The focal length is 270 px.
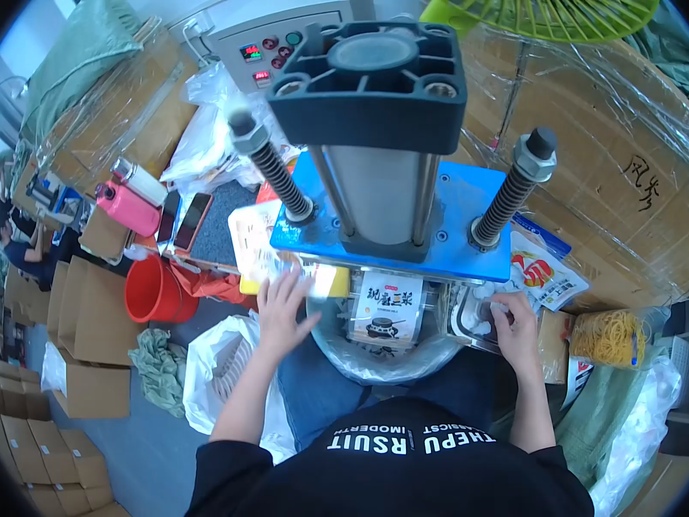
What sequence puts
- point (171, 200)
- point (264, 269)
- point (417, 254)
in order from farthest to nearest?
point (171, 200) > point (264, 269) > point (417, 254)

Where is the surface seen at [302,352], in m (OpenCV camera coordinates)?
(-0.091, 0.200, 0.540)

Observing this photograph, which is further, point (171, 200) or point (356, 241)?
point (171, 200)

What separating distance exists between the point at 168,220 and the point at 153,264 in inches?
21.61

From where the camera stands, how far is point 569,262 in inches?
10.31

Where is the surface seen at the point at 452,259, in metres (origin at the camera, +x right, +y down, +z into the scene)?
(0.094, 0.001, 0.219)

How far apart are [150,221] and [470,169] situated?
78.1 cm

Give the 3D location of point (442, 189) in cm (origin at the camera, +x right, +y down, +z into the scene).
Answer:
(9.6, -6.8, 24.4)

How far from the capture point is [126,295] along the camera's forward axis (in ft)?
3.437

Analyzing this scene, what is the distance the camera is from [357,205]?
0.561 ft

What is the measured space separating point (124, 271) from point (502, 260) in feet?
5.450

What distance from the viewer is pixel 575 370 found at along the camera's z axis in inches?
11.68

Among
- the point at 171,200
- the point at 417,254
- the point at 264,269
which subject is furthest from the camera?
the point at 171,200

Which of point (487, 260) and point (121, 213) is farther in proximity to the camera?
point (121, 213)

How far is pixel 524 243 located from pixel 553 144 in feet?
0.825

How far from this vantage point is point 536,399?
0.264 meters

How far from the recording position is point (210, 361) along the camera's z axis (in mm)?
758

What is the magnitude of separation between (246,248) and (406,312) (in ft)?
0.986

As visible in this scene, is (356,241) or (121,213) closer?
(356,241)

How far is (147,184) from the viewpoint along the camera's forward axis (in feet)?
1.880

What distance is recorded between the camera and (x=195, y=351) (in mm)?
756

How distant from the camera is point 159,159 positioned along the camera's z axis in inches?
25.50

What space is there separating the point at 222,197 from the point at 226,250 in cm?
15.7
